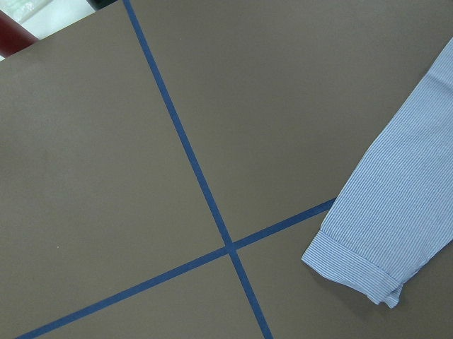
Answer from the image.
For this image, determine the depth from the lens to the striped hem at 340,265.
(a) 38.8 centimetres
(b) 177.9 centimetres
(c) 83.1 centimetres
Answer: (a)
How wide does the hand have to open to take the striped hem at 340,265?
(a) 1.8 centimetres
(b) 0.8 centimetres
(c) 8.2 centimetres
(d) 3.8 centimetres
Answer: (d)
